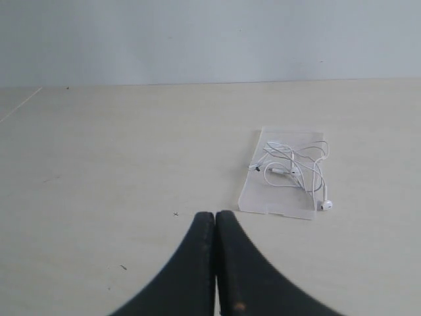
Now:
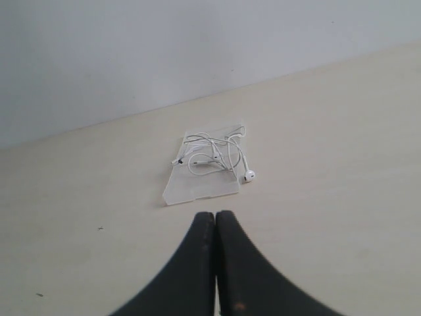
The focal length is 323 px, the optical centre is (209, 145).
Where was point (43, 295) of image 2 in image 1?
[126, 269]
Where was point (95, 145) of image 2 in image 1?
[168, 112]
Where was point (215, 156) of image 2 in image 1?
[293, 171]
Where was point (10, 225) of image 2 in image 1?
[93, 182]
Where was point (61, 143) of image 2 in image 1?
[135, 99]
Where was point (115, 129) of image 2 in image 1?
[189, 98]
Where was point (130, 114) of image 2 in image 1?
[204, 83]
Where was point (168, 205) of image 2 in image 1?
[240, 210]
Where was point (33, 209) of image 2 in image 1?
[112, 171]
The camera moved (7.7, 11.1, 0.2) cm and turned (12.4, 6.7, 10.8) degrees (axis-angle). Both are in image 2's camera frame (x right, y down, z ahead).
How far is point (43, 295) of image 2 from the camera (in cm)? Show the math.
In image 1: (126, 269)
Lens distortion: small
Corrected for the turn = (126, 269) rotated by (-12.4, -6.7, -10.8) degrees = (108, 385)
Shift in y = 385 - 295 = 90 px
Pixels from centre = 385 - 145 = 240 px
Depth = (focal length * move down - pixels from centre * move ahead) / shift = (323 * 11.1 - 240 * 0.2) / 90 = (3585.3 - 48) / 90 = 3537.3 / 90 = 39.3 cm
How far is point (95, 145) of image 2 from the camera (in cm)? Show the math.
In image 1: (168, 112)
Lens distortion: small
Corrected for the turn = (168, 112) rotated by (-12.4, -6.7, -10.8) degrees = (130, 194)
Shift in y = 194 - 145 = 49 px
Pixels from centre = 194 - 145 = 49 px
Depth = (focal length * move down - pixels from centre * move ahead) / shift = (323 * 11.1 - 49 * 0.2) / 49 = (3585.3 - 9.8) / 49 = 3575.5 / 49 = 73.0 cm
